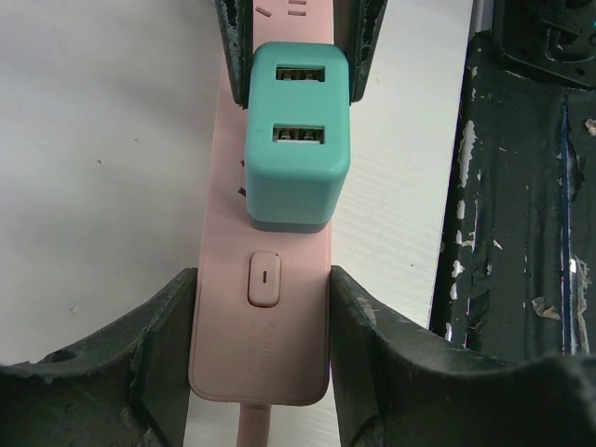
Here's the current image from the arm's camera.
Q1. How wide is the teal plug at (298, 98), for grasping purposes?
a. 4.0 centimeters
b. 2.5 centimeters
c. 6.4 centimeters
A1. b.

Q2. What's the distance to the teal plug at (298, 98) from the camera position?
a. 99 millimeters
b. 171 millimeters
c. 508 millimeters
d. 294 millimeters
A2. a.

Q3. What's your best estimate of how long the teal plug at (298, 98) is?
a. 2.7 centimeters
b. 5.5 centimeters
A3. b.

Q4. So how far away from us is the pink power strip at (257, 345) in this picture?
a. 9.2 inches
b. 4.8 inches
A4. b.

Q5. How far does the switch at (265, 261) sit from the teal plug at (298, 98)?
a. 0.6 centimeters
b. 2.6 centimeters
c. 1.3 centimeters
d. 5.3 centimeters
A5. d.

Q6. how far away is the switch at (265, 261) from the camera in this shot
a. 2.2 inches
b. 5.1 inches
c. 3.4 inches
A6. b.

